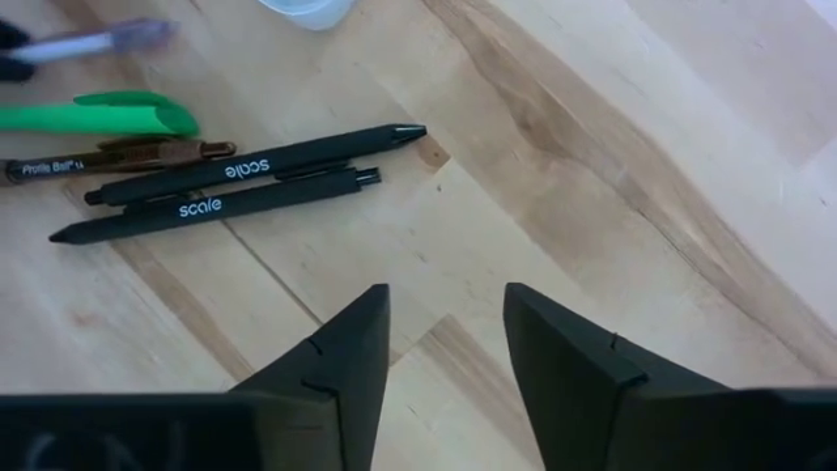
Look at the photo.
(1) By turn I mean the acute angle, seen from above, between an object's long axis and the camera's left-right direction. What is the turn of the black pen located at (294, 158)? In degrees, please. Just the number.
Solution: 11
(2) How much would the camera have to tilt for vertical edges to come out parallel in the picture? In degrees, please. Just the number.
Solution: 85
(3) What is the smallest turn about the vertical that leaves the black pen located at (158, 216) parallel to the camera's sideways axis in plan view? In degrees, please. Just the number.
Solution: 10
